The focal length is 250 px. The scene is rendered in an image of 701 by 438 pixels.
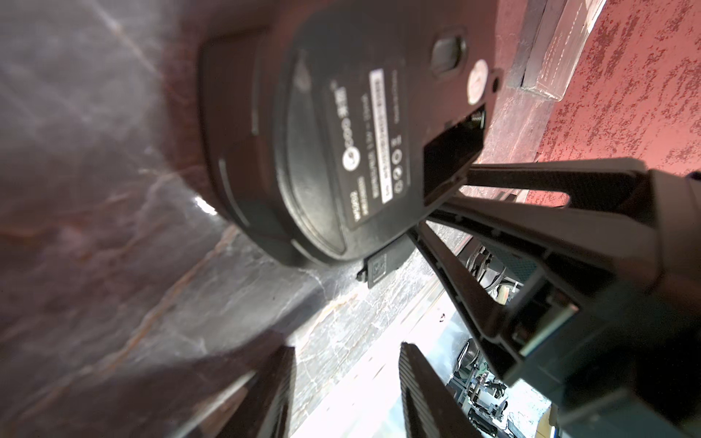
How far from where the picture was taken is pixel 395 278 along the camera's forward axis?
15.4cm

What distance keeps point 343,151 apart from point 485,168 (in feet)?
0.338

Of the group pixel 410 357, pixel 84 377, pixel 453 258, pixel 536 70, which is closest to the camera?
pixel 84 377

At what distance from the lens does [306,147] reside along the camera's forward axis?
4.0 centimetres

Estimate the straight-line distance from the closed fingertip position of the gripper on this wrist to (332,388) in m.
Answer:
0.059

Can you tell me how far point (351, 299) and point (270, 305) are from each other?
0.161 feet

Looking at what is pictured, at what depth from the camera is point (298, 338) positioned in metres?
0.098

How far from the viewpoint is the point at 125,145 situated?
43 millimetres

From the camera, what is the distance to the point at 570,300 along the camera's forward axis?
0.224ft

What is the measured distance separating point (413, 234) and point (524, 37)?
18.1 centimetres

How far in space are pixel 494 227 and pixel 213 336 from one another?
0.300 feet

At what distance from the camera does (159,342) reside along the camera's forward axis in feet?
0.190

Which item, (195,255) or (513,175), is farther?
(513,175)

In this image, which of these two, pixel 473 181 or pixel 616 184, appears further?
pixel 473 181

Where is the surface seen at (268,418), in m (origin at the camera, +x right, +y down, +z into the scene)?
(-0.021, 0.050, 0.066)

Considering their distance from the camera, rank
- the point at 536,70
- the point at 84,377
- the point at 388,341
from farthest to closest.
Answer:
1. the point at 536,70
2. the point at 388,341
3. the point at 84,377

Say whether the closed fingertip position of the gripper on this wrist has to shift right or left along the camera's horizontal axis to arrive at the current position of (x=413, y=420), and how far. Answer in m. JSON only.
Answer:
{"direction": "right", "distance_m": 0.022}

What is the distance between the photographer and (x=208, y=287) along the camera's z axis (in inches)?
2.47

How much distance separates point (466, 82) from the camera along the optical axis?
0.209 feet

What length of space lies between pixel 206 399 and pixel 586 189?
0.155 meters

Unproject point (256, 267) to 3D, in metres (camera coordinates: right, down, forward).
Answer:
(-0.027, 0.014, 0.072)

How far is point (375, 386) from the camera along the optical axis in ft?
0.640

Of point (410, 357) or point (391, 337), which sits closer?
point (410, 357)

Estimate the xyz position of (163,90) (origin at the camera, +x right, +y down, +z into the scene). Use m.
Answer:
(-0.033, -0.021, 0.044)

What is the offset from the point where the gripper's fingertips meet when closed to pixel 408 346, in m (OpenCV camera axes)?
(0.022, -0.006, -0.004)

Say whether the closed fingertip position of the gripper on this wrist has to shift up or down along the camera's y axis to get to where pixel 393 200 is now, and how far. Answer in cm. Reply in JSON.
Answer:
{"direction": "up", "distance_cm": 5.4}
